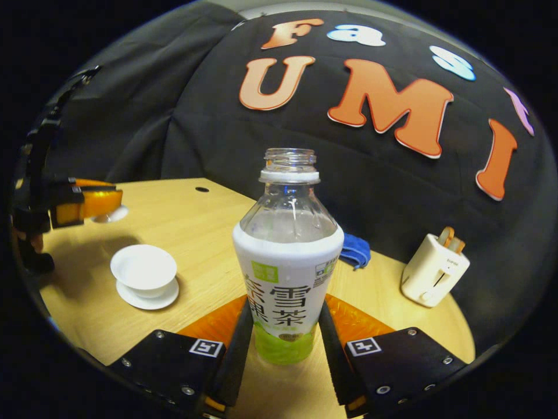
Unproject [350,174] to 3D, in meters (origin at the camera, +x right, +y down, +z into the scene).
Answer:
(0.213, -0.118, 0.520)

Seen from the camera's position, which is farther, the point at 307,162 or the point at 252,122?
the point at 252,122

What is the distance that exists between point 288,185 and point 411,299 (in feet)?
1.59

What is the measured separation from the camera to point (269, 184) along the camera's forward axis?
8.8 cm

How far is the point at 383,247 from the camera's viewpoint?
0.53 metres

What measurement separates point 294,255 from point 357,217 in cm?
53.0

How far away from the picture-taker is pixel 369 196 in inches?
20.04

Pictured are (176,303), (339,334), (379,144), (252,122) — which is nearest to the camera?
(339,334)

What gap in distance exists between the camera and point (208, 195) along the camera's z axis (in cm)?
64.7

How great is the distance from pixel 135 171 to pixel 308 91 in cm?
85.6

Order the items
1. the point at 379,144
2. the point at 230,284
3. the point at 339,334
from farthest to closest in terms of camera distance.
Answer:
the point at 379,144 → the point at 230,284 → the point at 339,334

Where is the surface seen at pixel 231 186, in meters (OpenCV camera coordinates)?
(-0.195, -0.107, 0.746)

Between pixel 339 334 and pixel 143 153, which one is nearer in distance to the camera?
pixel 339 334

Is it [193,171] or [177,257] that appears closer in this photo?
[177,257]

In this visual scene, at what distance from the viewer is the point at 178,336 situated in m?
0.06

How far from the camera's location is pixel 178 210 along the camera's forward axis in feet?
1.58

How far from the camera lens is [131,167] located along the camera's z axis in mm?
674

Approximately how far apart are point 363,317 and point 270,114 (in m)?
0.67

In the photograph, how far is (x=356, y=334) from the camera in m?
0.07

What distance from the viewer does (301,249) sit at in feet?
0.24

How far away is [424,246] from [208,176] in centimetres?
87.5

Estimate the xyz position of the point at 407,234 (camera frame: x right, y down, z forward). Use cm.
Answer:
(40.2, 8.7, 48.0)

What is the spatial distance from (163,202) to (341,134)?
0.59 meters
